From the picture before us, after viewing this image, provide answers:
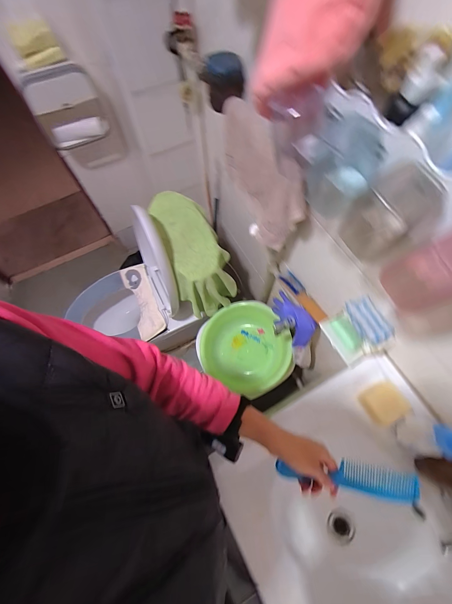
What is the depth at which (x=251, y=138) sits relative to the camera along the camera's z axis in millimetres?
587

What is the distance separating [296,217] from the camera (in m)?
0.559

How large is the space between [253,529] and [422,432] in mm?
426

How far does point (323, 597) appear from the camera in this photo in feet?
1.878

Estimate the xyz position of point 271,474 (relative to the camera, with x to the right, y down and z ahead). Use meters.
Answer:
(0.094, 0.354, 0.536)

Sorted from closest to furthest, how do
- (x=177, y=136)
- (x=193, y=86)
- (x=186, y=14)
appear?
(x=186, y=14) → (x=193, y=86) → (x=177, y=136)

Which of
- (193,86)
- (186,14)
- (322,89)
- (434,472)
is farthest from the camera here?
(193,86)

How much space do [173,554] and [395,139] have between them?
0.454m

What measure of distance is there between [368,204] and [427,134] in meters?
0.092

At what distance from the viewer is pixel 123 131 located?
102.4 centimetres

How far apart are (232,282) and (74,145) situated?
781 millimetres

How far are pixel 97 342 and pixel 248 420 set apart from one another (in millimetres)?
256

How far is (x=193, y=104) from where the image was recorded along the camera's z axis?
828 millimetres

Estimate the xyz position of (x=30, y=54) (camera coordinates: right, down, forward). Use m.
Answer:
(-0.624, -0.790, 0.834)

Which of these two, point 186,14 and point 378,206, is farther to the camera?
point 186,14

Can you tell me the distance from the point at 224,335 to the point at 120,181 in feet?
3.011

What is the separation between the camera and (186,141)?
99.6cm

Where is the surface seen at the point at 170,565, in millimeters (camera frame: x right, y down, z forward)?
(-44, 210, 208)

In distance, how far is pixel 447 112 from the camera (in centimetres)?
28.7

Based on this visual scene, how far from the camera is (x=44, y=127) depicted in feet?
3.029

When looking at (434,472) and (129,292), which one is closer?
(434,472)

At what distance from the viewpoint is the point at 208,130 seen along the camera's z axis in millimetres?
958

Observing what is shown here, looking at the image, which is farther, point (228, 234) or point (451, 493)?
point (228, 234)
